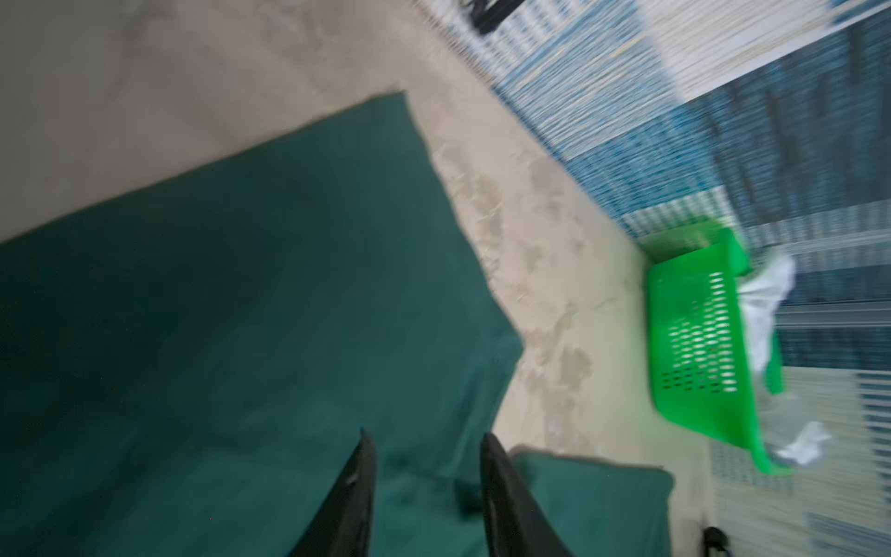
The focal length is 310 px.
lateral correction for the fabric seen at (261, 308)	left
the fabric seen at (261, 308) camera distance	133 mm
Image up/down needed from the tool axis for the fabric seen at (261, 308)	up
